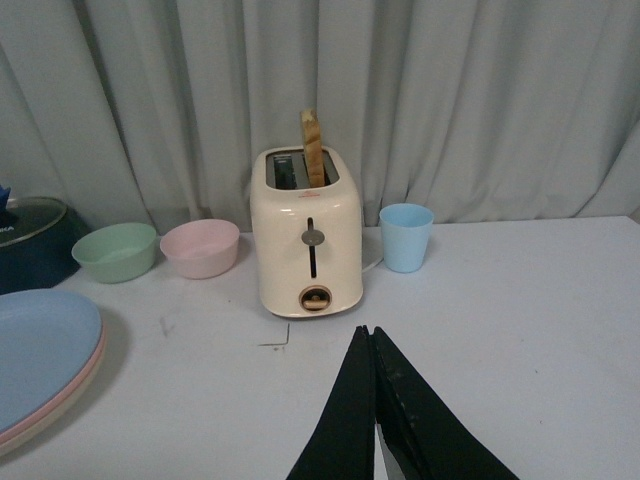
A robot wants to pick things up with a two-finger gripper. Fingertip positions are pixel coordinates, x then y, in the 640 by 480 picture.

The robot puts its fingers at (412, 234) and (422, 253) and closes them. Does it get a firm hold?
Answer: Yes

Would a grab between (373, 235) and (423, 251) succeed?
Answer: No

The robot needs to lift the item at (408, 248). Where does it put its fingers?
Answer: [[373, 236], [432, 246]]

